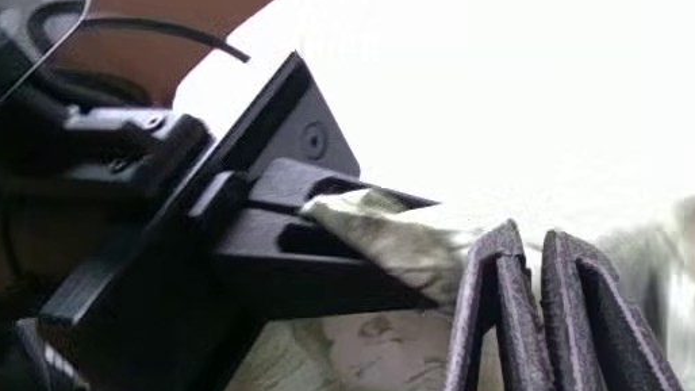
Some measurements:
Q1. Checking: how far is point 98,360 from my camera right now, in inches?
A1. 9

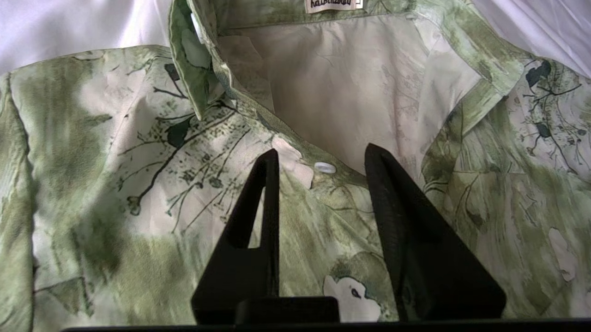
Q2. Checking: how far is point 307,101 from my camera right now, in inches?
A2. 9

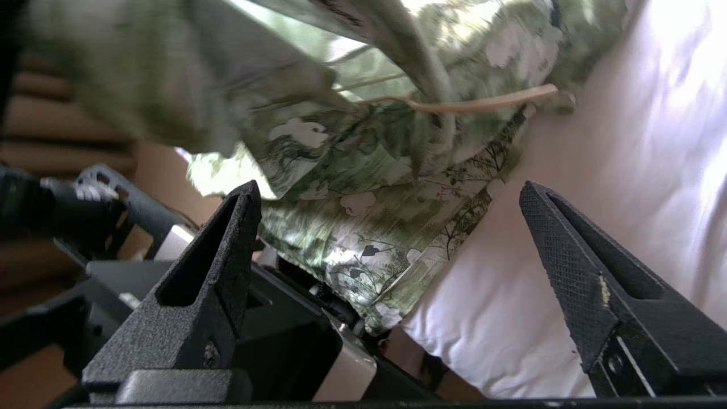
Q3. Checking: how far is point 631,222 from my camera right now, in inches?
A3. 14

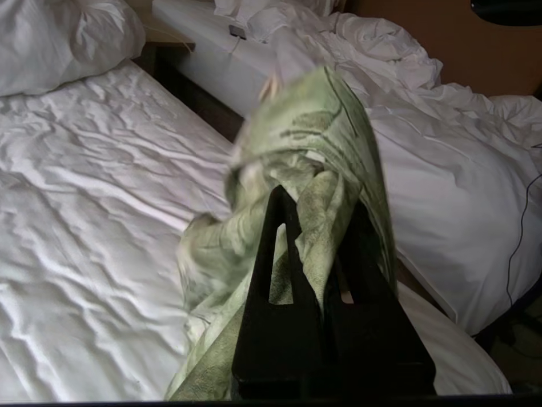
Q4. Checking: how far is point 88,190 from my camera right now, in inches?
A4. 25

